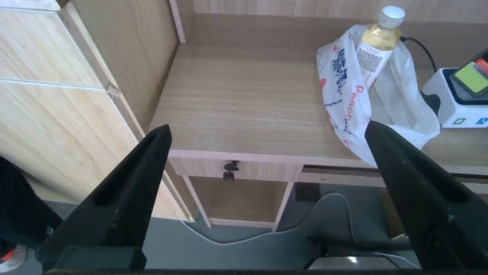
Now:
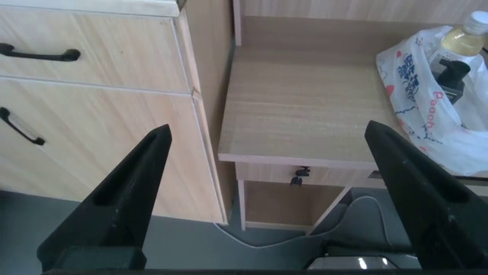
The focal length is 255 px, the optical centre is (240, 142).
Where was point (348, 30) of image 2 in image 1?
[296, 26]
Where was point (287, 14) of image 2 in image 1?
[236, 12]
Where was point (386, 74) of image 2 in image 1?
[322, 68]
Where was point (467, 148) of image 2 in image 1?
hidden
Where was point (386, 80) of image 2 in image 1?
[321, 74]
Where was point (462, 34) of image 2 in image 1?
[378, 29]
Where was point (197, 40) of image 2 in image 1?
[104, 35]
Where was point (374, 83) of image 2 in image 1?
[311, 78]
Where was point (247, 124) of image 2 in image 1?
[177, 119]
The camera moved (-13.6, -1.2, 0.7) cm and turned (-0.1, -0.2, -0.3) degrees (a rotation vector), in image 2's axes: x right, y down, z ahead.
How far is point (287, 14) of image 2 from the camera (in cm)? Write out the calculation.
Match in image 1: (236, 12)
Lens distortion: small
With the camera's turn undone = (236, 12) rotated by (0.1, 0.2, 0.3) degrees = (238, 11)
Parallax in x = 238 - 287 = -49 px
Pixels from centre = 238 - 240 = -2 px
Depth = (focal length * move right - pixels from centre * move ahead) / parallax = (255 * (-13.6) - (-2) * 0.7) / (-49) = (-3468 - (-1.4)) / (-49) = -3466.6 / (-49) = 70.7 cm
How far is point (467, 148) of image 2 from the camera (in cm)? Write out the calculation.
Match in image 1: hidden, so can't triangulate
Estimated depth: about 38.9 cm
